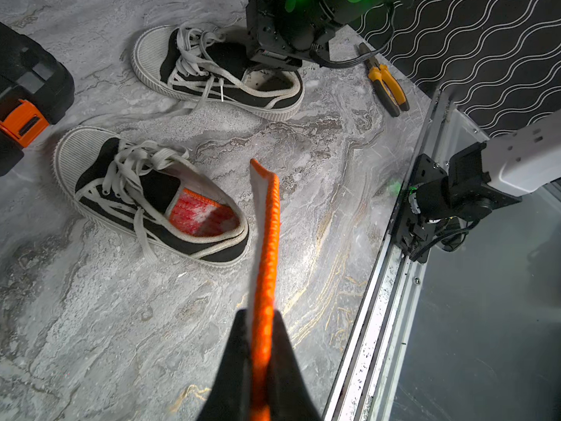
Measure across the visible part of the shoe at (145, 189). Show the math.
Actual size ≈ 23.2 cm
Edges: (67, 133), (239, 258)
Size in pixels = √((239 − 67)² + (258 − 133)²) = 213 px
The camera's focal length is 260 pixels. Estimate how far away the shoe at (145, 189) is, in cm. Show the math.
Distance = focal length × actual size / size in pixels = 260 × 23.2 / 213 = 28.3 cm
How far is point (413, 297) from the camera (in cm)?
41.7
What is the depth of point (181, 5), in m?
0.440
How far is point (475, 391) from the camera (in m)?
0.400
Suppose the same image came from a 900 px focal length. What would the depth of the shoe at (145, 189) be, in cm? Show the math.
Distance = focal length × actual size / size in pixels = 900 × 23.2 / 213 = 98.0 cm
